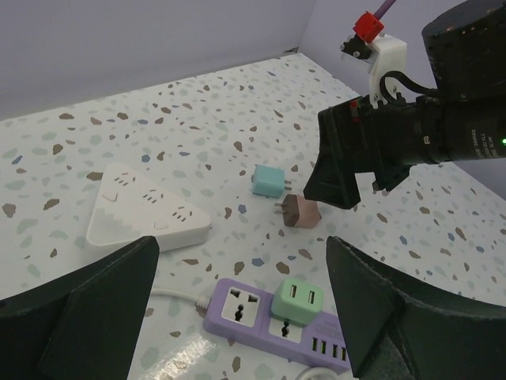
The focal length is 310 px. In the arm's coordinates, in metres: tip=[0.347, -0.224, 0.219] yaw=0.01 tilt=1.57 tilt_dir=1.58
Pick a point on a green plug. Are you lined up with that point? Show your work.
Green plug: at (297, 301)
Going straight down, the gripper lands at: (200, 356)
Gap right in the image ≈ 0.078 m
Gap up in the image ≈ 0.033 m
Image right, in the arm's axes = (cos(yaw), sin(yaw)) = (cos(0.01), sin(0.01)) = (1.000, 0.010)
Image up, in the arm's axes = (-sin(yaw), cos(yaw)) = (-0.010, 1.000)
Move = gap right × image right + gap up × image up = 0.078 × (1.000, 0.010) + 0.033 × (-0.010, 1.000) = (0.078, 0.034) m
New position = tip + move = (0.347, -0.224) + (0.078, 0.034) = (0.425, -0.190) m
Distance to move = √(0.078² + 0.034²) = 0.085 m
Lined up (within 0.02 m)? 0.085 ≥ 0.02, so no
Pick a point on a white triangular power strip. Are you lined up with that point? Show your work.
White triangular power strip: at (134, 209)
Going straight down, the gripper lands at: (200, 356)
Gap right in the image ≈ -0.092 m
Gap up in the image ≈ 0.133 m
Image right, in the arm's axes = (cos(yaw), sin(yaw)) = (cos(0.01), sin(0.01)) = (1.000, 0.010)
Image up, in the arm's axes = (-sin(yaw), cos(yaw)) = (-0.010, 1.000)
Move = gap right × image right + gap up × image up = -0.092 × (1.000, 0.010) + 0.133 × (-0.010, 1.000) = (-0.093, 0.132) m
New position = tip + move = (0.347, -0.224) + (-0.093, 0.132) = (0.254, -0.092) m
Distance to move = √((-0.093)² + 0.132²) = 0.161 m
Lined up (within 0.02 m)? 0.161 ≥ 0.02, so no
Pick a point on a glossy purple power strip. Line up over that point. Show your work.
Glossy purple power strip: at (322, 347)
Going straight down, the gripper lands at: (200, 356)
Gap right in the image ≈ 0.117 m
Gap up in the image ≈ 0.008 m
Image right, in the arm's axes = (cos(yaw), sin(yaw)) = (cos(0.01), sin(0.01)) = (1.000, 0.010)
Image up, in the arm's axes = (-sin(yaw), cos(yaw)) = (-0.010, 1.000)
Move = gap right × image right + gap up × image up = 0.117 × (1.000, 0.010) + 0.008 × (-0.010, 1.000) = (0.117, 0.009) m
New position = tip + move = (0.347, -0.224) + (0.117, 0.009) = (0.464, -0.215) m
Distance to move = √(0.117² + 0.009²) = 0.117 m
Lined up to begin with (within 0.02 m)? 0.117 ≥ 0.02, so no
